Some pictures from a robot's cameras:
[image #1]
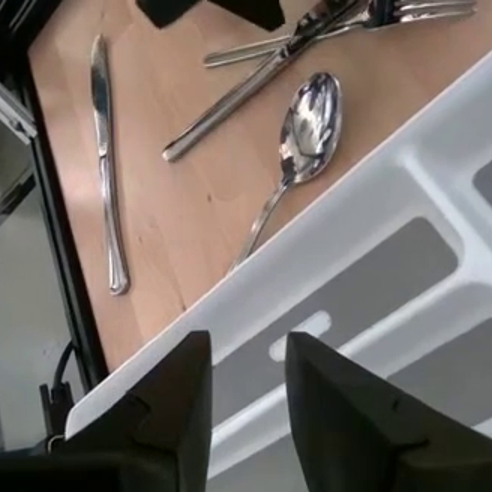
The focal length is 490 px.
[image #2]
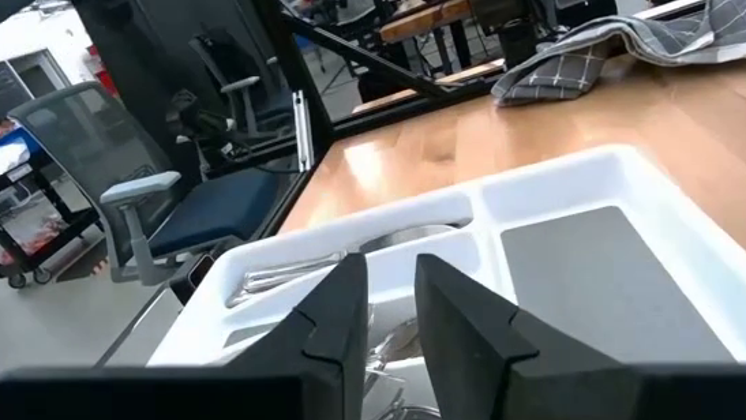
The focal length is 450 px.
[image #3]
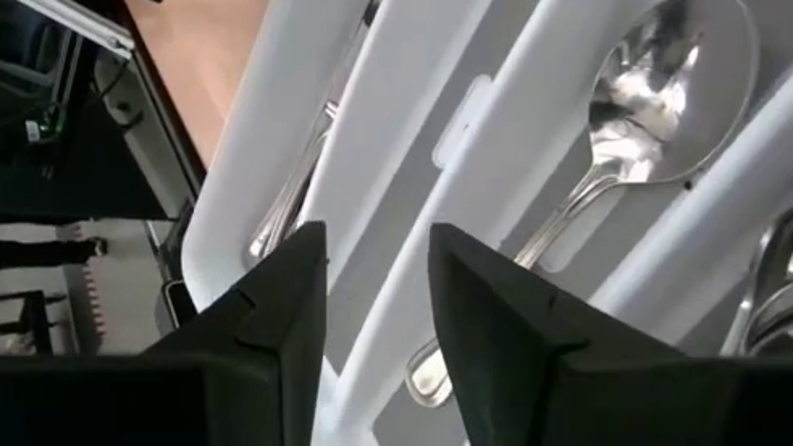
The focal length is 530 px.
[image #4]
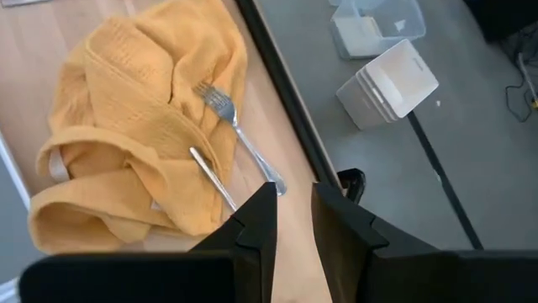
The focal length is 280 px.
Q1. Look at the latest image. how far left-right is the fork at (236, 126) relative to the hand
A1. Left by 52 mm.

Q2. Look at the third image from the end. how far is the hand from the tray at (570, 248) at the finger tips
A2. 280 mm.

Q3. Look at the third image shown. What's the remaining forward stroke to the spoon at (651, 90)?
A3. 43 mm.

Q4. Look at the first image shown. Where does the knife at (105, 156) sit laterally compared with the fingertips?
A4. Left by 92 mm.

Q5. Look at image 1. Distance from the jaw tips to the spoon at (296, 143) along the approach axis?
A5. 185 mm.

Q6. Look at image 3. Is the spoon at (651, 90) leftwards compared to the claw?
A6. Nope.

